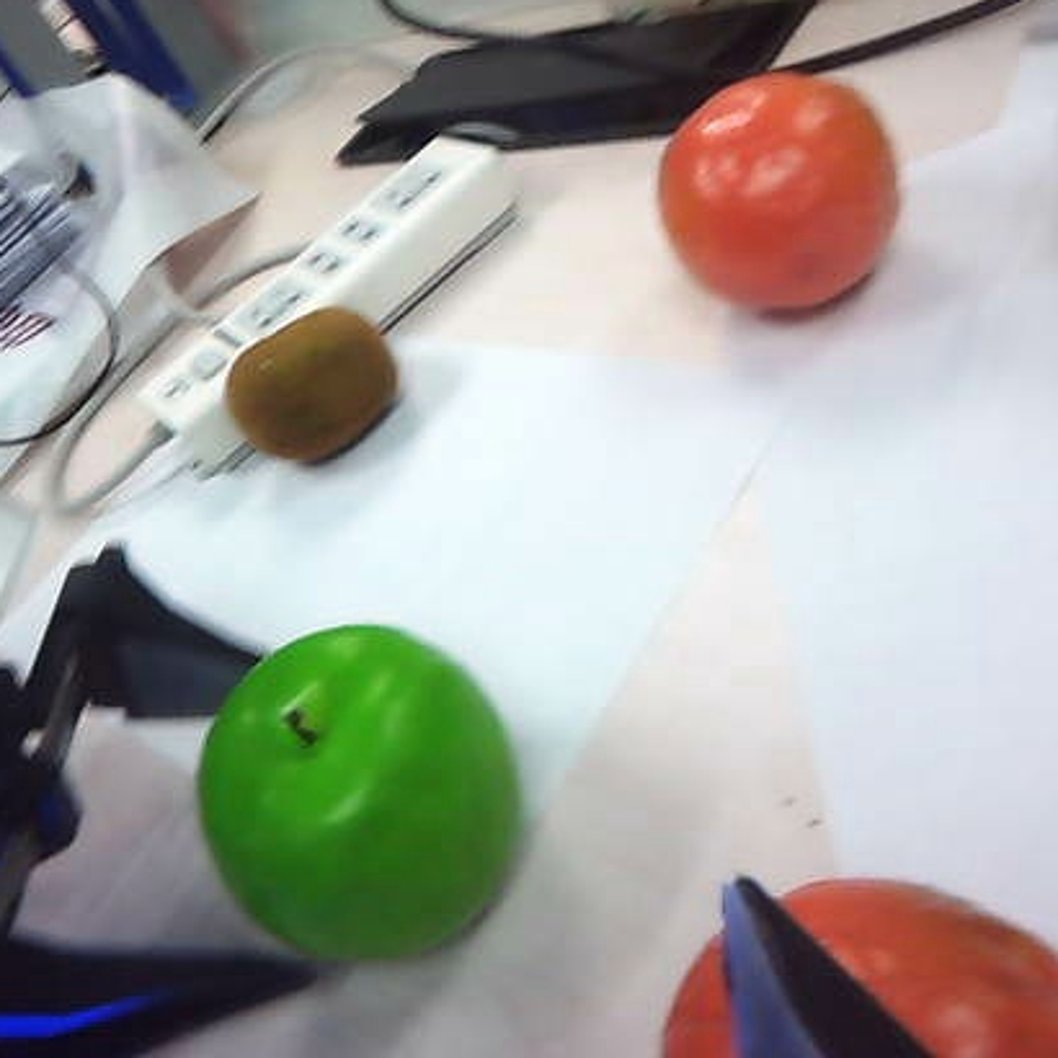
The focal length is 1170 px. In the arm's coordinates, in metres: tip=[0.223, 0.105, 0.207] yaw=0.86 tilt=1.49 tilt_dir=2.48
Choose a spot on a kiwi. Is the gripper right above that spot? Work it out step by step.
Kiwi: at (310, 380)
Where the gripper would land: below the picture
Gap right in the picture ≈ -0.104 m
Gap up in the picture ≈ 0.329 m
Picture right, in the arm's axes = (cos(yaw), sin(yaw)) = (cos(0.86), sin(0.86)) = (0.652, 0.758)
Picture up, in the arm's axes = (-sin(yaw), cos(yaw)) = (-0.758, 0.652)
Move = gap right × picture right + gap up × picture up = -0.104 × (0.652, 0.758) + 0.329 × (-0.758, 0.652) = (-0.317, 0.136) m
Goal = tip + move = (0.223, 0.105) + (-0.317, 0.136) = (-0.094, 0.241) m
Length of the move = √((-0.317)² + 0.136²) = 0.345 m
Lined up (within 0.02 m)? 0.345 ≥ 0.02, so no
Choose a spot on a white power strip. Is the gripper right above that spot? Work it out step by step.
White power strip: at (331, 282)
Where the gripper would land: below the picture
Gap right in the picture ≈ -0.101 m
Gap up in the picture ≈ 0.408 m
Picture right, in the arm's axes = (cos(yaw), sin(yaw)) = (cos(0.86), sin(0.86)) = (0.652, 0.758)
Picture up, in the arm's axes = (-sin(yaw), cos(yaw)) = (-0.758, 0.652)
Move = gap right × picture right + gap up × picture up = -0.101 × (0.652, 0.758) + 0.408 × (-0.758, 0.652) = (-0.375, 0.189) m
Goal = tip + move = (0.223, 0.105) + (-0.375, 0.189) = (-0.152, 0.294) m
Length of the move = √((-0.375)² + 0.189²) = 0.420 m
Lined up (within 0.02 m)? 0.420 ≥ 0.02, so no
